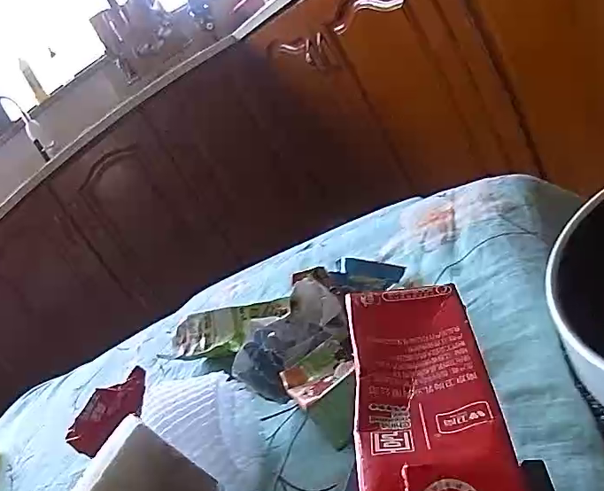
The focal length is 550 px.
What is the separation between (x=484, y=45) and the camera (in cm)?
82.6

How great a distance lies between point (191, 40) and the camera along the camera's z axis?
1.85 metres

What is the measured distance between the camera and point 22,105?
178.2 cm

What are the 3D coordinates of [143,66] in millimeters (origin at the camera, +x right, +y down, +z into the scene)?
(-574, -627, 1795)

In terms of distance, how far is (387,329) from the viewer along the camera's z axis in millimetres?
131

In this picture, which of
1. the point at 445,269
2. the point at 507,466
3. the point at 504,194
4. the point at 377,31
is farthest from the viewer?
the point at 377,31

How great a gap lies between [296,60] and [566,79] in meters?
0.79

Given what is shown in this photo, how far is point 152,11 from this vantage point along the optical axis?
5.831 feet

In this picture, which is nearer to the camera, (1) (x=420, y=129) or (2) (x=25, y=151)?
(1) (x=420, y=129)

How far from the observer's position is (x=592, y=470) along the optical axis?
0.17 meters

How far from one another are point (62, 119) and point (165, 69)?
39.8 centimetres

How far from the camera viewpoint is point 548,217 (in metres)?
0.36

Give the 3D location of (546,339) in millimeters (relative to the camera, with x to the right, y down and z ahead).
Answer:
(111, 42, 229)

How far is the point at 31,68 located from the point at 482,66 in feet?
5.46

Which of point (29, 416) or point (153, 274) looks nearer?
point (29, 416)

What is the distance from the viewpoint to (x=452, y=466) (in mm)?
91

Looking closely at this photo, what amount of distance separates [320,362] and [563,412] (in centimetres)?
12.8

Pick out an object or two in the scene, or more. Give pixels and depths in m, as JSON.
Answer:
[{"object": "milk carton", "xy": [434, 459], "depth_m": 0.093}]
